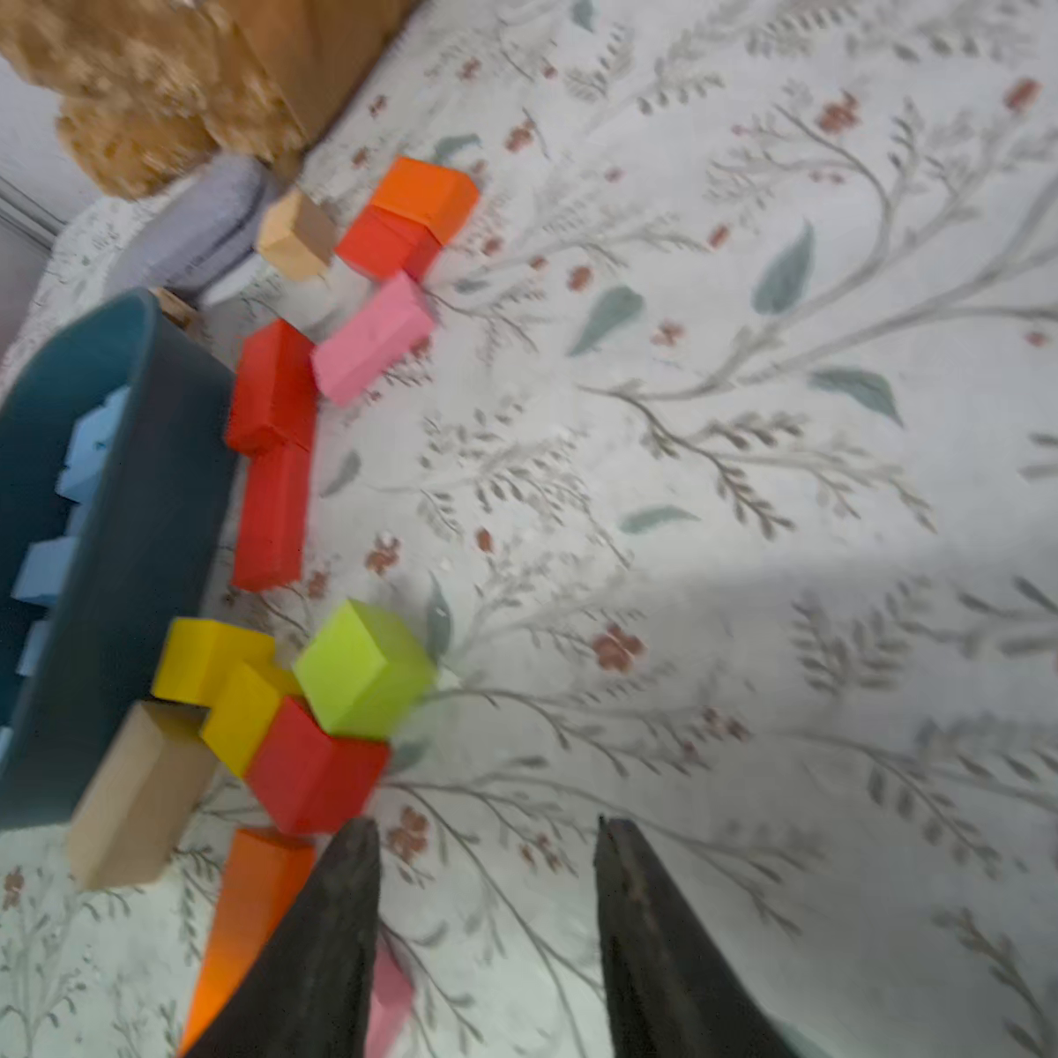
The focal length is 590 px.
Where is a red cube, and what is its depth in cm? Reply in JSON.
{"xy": [314, 773], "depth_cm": 18.3}
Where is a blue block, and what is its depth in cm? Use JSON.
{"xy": [44, 567], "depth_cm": 32.1}
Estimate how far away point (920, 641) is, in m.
0.140
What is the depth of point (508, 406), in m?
0.233
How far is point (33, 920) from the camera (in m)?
0.278
